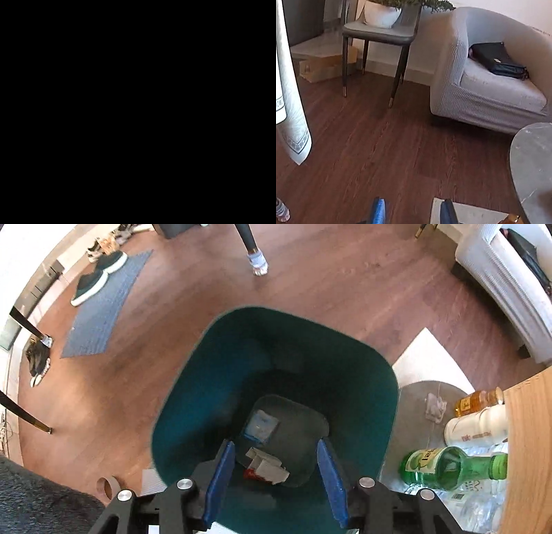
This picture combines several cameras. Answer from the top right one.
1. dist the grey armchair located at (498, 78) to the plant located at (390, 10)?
Around 0.70 m, point to point.
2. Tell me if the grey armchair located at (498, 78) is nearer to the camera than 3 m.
Yes.
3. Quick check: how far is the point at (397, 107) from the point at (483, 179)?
0.68 m or so.
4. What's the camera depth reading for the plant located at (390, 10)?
Maybe 1.32 m.
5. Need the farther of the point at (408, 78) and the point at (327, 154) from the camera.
The point at (408, 78), by depth.
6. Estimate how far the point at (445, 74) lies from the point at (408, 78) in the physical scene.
Just about 0.73 m.
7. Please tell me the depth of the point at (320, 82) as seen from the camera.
It's 1.61 m away.
